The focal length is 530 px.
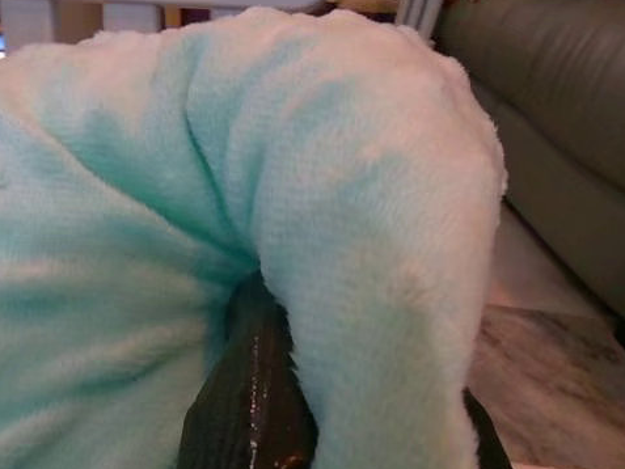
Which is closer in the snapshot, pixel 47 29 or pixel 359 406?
pixel 359 406

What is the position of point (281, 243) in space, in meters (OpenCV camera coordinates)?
(-0.004, 0.001, 0.070)

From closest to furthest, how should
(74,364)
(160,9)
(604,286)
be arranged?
(74,364) < (160,9) < (604,286)

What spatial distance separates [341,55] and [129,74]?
1.68 inches

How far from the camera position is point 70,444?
75 mm

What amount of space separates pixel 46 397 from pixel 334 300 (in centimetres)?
4.6

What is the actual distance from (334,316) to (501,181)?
36 millimetres

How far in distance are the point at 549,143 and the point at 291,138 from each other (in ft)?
3.247

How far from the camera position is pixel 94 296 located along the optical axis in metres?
0.084

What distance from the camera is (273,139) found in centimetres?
7.8

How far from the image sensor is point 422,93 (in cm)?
7.9

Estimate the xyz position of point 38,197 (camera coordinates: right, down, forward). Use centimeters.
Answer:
(-4.5, -0.6, 8.5)

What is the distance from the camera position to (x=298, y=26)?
9.6cm

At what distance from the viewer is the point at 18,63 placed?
113mm

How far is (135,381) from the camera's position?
0.276 feet

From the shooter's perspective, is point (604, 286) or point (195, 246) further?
point (604, 286)

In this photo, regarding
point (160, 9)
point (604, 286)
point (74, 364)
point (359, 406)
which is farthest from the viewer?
point (604, 286)

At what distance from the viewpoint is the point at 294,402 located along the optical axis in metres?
0.062

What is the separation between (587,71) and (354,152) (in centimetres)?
94.4

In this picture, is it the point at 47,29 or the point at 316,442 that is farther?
the point at 47,29

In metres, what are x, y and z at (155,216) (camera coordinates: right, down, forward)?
(-0.028, -0.003, 0.093)

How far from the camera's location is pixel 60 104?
0.315 feet
